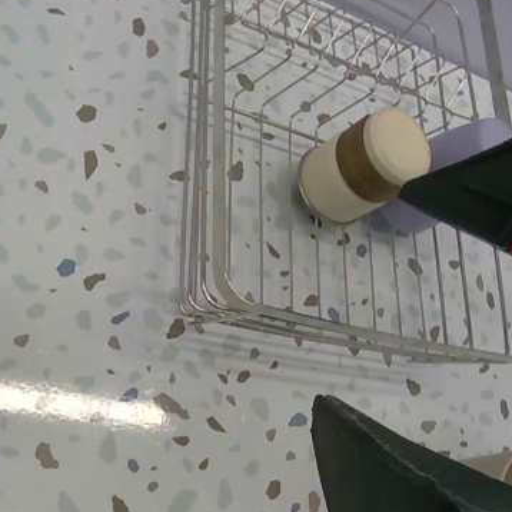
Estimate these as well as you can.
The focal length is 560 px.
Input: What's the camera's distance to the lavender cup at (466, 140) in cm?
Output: Approximately 45.3cm
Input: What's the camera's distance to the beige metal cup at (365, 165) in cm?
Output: Approximately 43.3cm
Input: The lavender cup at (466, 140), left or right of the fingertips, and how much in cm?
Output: 24.5cm to the right
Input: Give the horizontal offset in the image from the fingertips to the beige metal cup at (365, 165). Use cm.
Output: 15.4cm to the right
